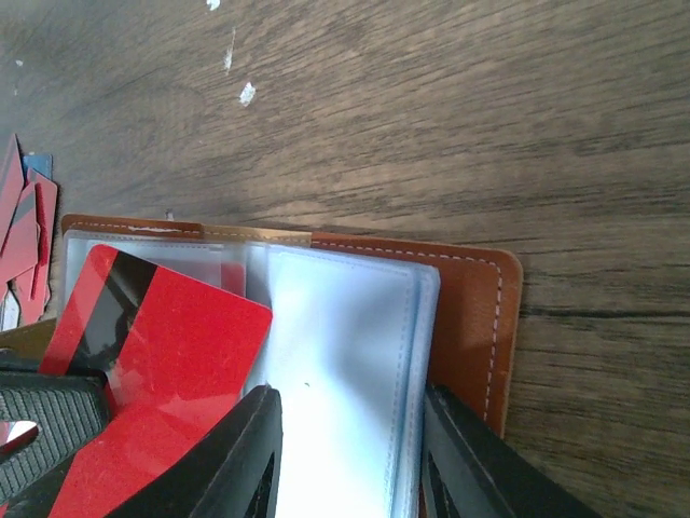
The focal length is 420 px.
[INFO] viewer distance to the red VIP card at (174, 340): 11.9 cm
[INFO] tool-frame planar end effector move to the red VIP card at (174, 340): left: 5.0 cm / up: 0.0 cm
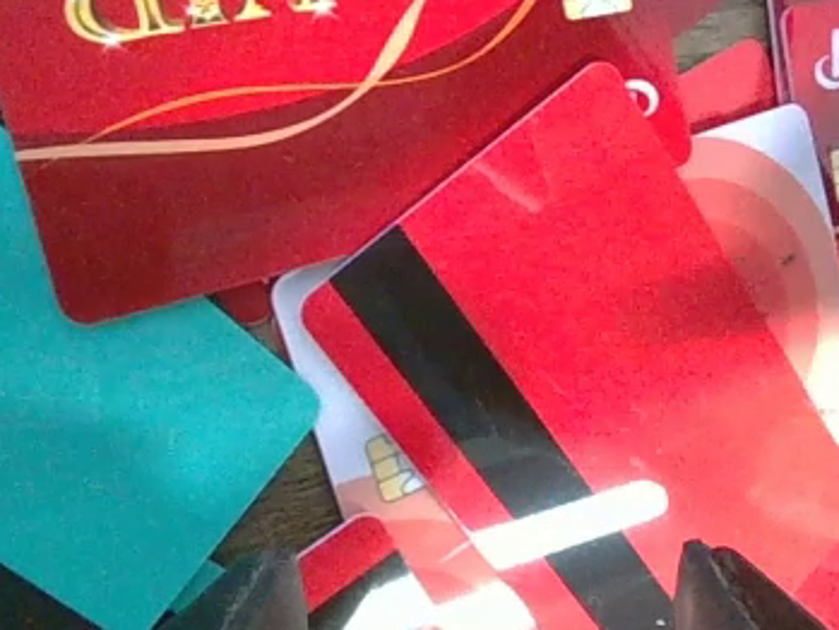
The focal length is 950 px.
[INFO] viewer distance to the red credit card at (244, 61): 10.8 cm
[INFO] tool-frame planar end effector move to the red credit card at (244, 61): left: 2.8 cm / up: 4.7 cm
